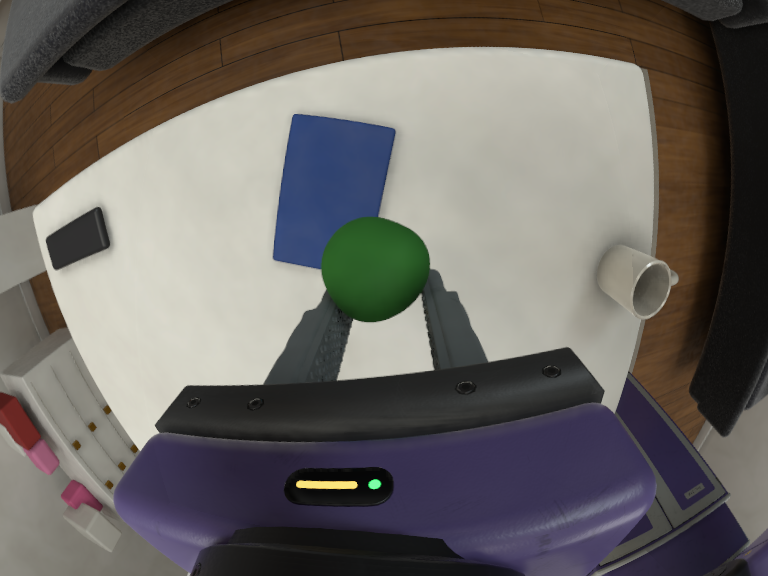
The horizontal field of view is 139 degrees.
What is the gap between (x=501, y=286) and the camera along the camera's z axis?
32.4 centimetres

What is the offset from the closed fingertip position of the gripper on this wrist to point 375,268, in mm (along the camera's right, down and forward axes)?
(-4, -12, -57)

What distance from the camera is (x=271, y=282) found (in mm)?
328

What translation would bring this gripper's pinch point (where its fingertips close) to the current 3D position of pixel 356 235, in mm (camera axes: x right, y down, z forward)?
(-13, -27, -49)

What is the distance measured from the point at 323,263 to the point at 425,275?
0.156 feet

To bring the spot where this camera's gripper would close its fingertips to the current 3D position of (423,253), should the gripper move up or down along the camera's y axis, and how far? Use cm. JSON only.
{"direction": "up", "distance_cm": 1.9}

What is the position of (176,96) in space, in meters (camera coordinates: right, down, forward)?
(-0.811, -0.748, 0.891)

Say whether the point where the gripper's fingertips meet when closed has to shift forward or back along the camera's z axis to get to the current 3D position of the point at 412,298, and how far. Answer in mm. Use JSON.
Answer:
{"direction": "back", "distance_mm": 45}

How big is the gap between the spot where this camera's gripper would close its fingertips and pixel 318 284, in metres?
0.159

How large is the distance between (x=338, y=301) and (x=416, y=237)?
4.5 centimetres

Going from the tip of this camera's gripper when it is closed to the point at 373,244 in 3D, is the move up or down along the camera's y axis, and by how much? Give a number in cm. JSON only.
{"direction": "up", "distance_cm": 2.2}

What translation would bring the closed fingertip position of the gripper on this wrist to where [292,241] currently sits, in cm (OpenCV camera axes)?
(-9.2, -5.0, 11.8)

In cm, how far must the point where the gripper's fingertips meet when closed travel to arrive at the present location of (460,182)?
16.3

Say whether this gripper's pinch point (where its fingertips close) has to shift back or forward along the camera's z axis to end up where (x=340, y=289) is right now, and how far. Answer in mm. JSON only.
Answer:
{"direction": "back", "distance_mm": 48}

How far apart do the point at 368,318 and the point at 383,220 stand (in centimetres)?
4.5

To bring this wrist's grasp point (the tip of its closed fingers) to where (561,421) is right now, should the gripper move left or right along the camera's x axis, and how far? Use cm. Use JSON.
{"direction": "right", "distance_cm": 3.2}

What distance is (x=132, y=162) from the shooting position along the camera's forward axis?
0.276 m

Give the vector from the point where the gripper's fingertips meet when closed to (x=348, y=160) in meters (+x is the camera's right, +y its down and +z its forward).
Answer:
(-0.033, -0.121, 0.089)

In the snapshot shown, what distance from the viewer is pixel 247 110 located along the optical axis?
26.2cm

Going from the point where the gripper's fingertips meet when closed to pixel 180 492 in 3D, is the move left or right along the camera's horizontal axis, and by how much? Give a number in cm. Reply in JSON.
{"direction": "left", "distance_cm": 4.0}
